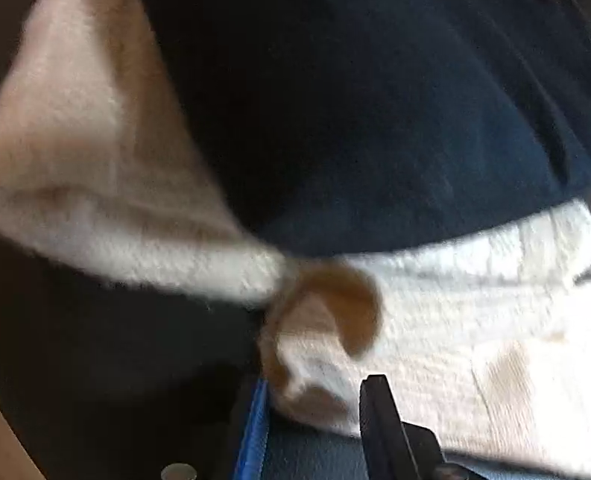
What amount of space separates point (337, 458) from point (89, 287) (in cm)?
8.5

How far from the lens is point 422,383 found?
0.441 ft

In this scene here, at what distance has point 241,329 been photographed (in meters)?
0.132

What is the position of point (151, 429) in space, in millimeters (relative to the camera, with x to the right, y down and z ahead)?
(-37, 47, 105)

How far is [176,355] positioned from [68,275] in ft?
0.124

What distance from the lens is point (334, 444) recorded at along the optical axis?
12.2 centimetres

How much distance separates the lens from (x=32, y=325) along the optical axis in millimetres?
107

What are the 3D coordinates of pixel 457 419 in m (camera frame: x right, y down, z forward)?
(0.052, 0.057, 0.134)

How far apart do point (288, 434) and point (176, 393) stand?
0.033 m

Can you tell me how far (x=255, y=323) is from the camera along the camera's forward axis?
5.32 inches

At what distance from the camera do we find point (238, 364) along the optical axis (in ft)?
0.412

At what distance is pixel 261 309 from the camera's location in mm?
137

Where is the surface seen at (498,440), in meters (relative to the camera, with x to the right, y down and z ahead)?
(0.069, 0.068, 0.136)

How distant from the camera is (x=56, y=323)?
0.359 ft

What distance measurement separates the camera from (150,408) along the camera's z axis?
10.8 centimetres

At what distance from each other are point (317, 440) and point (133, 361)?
55 millimetres
